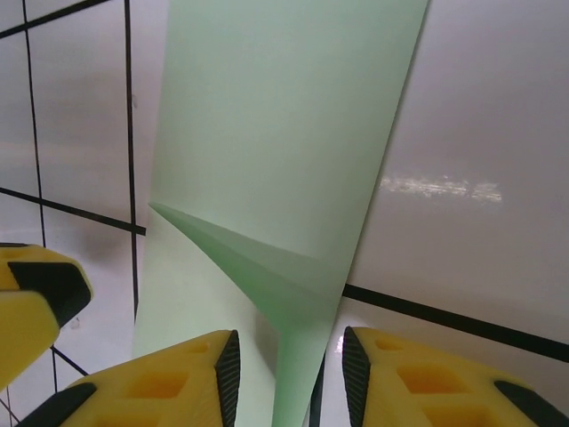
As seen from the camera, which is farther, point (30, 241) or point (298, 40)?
point (30, 241)

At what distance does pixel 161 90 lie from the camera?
0.14 metres

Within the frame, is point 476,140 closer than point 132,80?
Yes

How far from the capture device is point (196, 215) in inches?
5.33

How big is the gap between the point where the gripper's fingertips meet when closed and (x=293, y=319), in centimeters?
2.2

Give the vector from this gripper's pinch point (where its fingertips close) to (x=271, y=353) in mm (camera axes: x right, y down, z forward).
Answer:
(-6, 13, 29)

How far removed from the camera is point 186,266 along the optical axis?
143mm

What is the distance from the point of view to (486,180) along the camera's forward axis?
7.8cm

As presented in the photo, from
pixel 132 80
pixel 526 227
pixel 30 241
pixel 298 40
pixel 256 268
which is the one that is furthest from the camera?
pixel 30 241

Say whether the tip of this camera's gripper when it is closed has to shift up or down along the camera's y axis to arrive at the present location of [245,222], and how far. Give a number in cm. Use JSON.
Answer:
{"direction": "up", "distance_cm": 3.2}

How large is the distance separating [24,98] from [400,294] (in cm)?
24.0

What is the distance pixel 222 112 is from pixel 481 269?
92 mm

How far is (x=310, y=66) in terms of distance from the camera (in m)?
0.10

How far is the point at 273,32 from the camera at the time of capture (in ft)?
0.34

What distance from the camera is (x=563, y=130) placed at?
0.229ft

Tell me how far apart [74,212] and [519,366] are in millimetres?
208

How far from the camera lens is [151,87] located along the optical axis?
0.461 feet

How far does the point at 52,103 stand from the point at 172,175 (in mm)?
107

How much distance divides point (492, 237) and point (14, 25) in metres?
0.27

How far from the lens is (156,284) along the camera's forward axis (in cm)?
15.7

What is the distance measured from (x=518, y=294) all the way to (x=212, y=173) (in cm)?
9.9

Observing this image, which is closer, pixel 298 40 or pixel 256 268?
pixel 298 40

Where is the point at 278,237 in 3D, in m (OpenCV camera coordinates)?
(-0.002, 0.006, 0.114)

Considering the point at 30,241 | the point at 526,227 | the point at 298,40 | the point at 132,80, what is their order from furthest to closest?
the point at 30,241 → the point at 132,80 → the point at 298,40 → the point at 526,227

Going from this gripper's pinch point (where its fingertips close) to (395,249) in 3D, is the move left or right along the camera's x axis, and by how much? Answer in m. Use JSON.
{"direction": "right", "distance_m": 0.027}

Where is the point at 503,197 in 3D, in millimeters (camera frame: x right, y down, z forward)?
(49, -4, 77)

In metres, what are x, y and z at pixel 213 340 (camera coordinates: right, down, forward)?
(-0.016, 0.028, 0.081)
